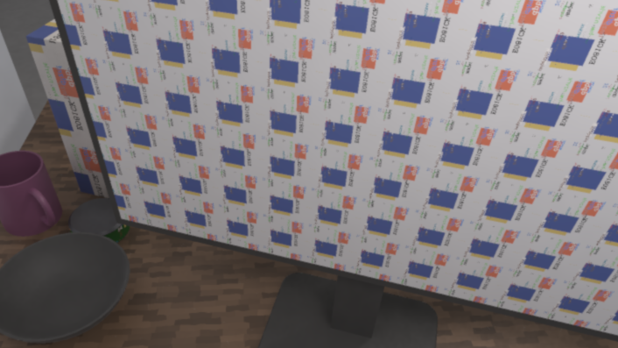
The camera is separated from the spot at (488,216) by 0.443 metres.
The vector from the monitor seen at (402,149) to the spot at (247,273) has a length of 0.373 metres.
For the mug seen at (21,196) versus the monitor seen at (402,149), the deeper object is the mug.
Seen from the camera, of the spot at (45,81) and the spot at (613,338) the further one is the spot at (45,81).
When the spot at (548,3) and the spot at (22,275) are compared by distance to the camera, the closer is the spot at (548,3).
